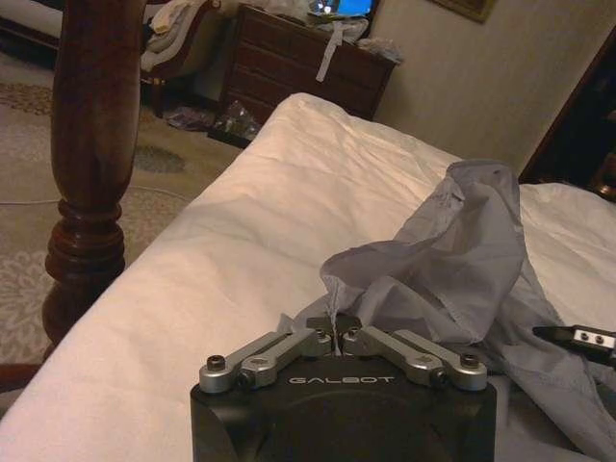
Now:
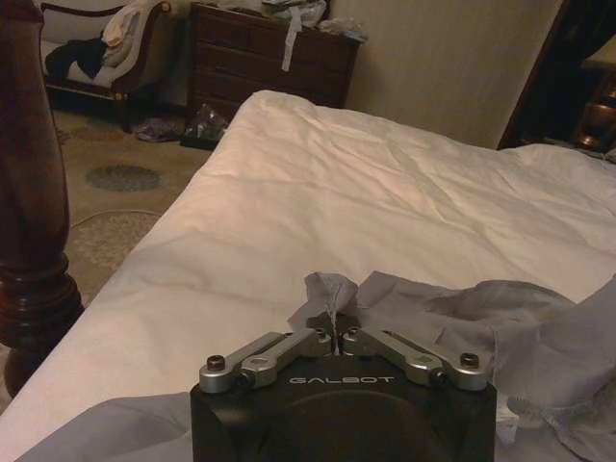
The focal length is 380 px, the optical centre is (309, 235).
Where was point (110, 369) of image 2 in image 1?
[183, 288]
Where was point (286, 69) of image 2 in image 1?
[320, 79]
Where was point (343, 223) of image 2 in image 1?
[378, 215]
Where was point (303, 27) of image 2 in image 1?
[343, 42]
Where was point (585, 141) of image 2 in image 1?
[602, 190]
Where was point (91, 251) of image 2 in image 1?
hidden
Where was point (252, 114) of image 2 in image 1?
[292, 111]
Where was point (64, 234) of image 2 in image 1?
[125, 183]
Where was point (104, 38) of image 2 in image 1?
[152, 25]
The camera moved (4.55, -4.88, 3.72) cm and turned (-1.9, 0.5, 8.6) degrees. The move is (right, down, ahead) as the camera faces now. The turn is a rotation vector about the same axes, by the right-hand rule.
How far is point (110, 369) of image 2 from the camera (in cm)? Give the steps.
In image 1: (183, 288)
Lens distortion: small
Corrected for the turn = (183, 288) rotated by (1.9, -0.5, -8.6) degrees = (188, 294)
Disparity in x = 188 - 110 = 78 px
Pixels from centre = 188 - 309 = -121 px
Depth = (focal length * move right - pixels from centre * move ahead) / disparity = (380 * 4.55 - (-121) * 3.72) / 78 = (1729 - (-450.12)) / 78 = 2179.12 / 78 = 27.9 cm
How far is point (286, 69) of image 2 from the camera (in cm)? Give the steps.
In image 1: (320, 79)
Lens distortion: small
Corrected for the turn = (320, 79) rotated by (1.9, -0.5, -8.6) degrees = (292, 64)
Disparity in x = 292 - 286 = 6 px, too small to triangulate
Depth by eye ~ 272.7 cm
